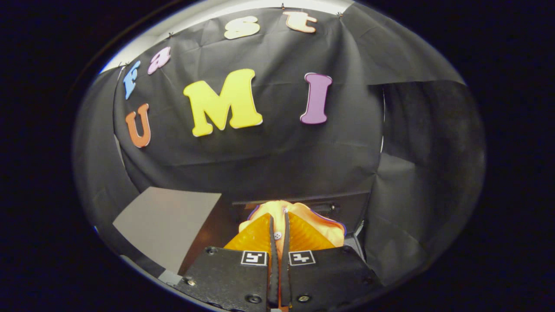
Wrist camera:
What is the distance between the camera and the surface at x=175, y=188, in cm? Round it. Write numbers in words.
Seventy-five centimetres.
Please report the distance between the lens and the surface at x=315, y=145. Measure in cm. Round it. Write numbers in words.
Sixty-seven centimetres.
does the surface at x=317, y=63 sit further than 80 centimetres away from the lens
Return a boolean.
False
